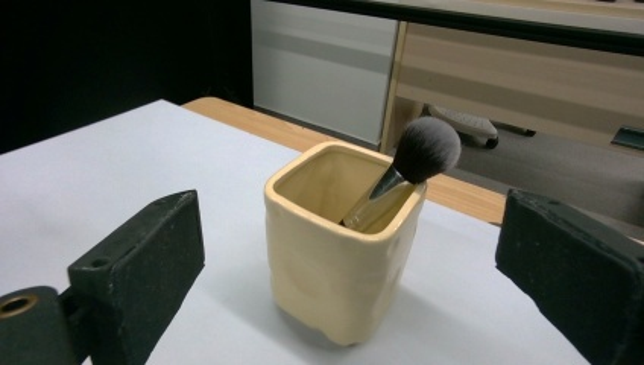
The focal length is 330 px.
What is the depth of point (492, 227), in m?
0.339
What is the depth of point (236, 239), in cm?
31.0
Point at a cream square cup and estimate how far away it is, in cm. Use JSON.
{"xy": [336, 265], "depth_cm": 17.8}
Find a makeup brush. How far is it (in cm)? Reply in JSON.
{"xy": [427, 152], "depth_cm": 18.5}
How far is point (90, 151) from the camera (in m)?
0.419
